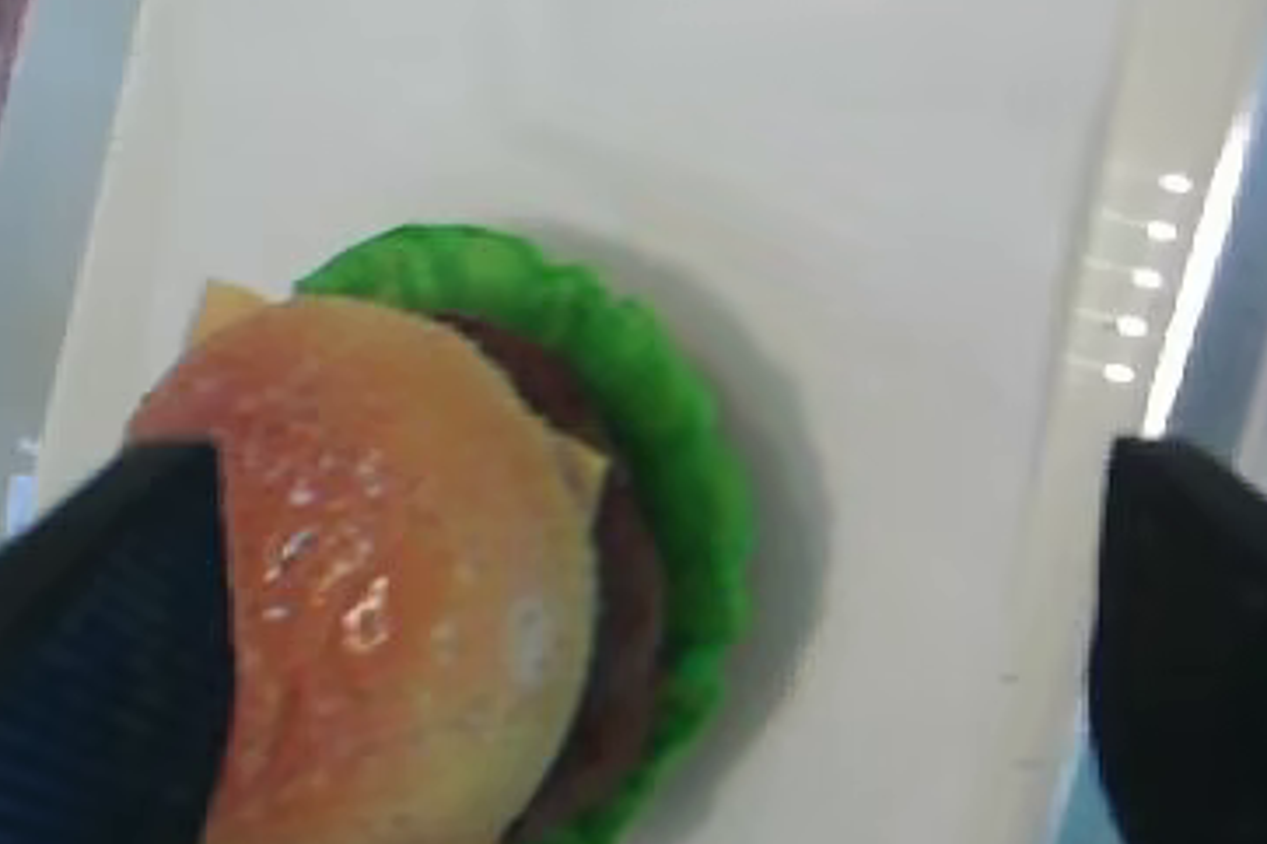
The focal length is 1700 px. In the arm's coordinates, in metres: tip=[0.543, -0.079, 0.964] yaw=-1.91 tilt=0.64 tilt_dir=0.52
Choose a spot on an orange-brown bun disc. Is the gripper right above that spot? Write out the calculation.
Orange-brown bun disc: at (411, 548)
Going straight down, the gripper lands at: (1174, 383)
Offset right in the image ≈ -0.092 m
Offset up in the image ≈ -0.023 m
Image right, in the arm's axes = (cos(yaw), sin(yaw)) = (cos(-1.91), sin(-1.91)) = (-0.333, -0.943)
Image up, in the arm's axes = (-sin(yaw), cos(yaw)) = (0.943, -0.333)
Move = offset right * image right + offset up * image up = -0.092 * (-0.333, -0.943) + (-0.023) * (0.943, -0.333) = (0.009, 0.094) m
Goal = tip + move = (0.543, -0.079) + (0.009, 0.094) = (0.552, 0.015) m
Distance to move = sqrt(0.009^2 + 0.094^2) = 0.094 m
Lined up (within 0.02 m)? 0.094 >= 0.02, so no
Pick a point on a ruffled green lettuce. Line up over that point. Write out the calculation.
Ruffled green lettuce: at (432, 267)
Going straight down, the gripper lands at: (1174, 383)
Offset right in the image ≈ -0.131 m
Offset up in the image ≈ 0.016 m
Image right, in the arm's axes = (cos(yaw), sin(yaw)) = (cos(-1.91), sin(-1.91)) = (-0.333, -0.943)
Image up, in the arm's axes = (-sin(yaw), cos(yaw)) = (0.943, -0.333)
Move = offset right * image right + offset up * image up = -0.131 * (-0.333, -0.943) + 0.016 * (0.943, -0.333) = (0.059, 0.118) m
Goal = tip + move = (0.543, -0.079) + (0.059, 0.118) = (0.602, 0.039) m
Distance to move = sqrt(0.059^2 + 0.118^2) = 0.132 m
Already lined up (within 0.02 m)? 0.132 >= 0.02, so no
